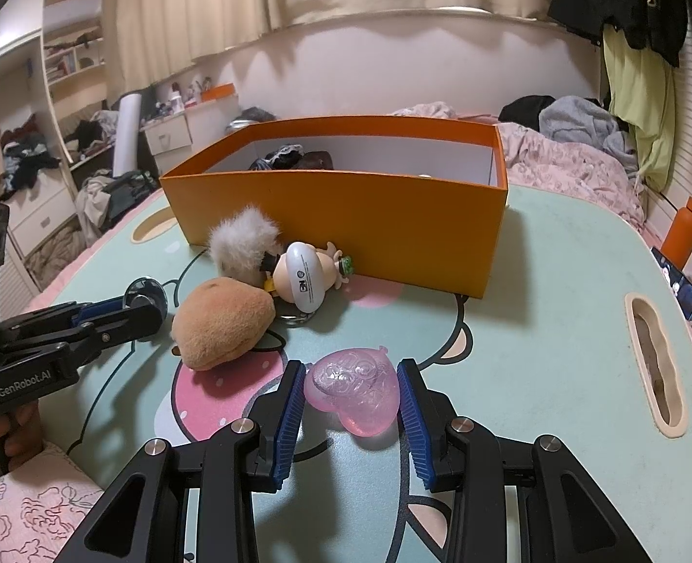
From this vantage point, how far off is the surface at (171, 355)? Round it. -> ~15 cm
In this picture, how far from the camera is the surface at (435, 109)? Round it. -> ~100 cm
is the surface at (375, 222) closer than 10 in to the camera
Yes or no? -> Yes
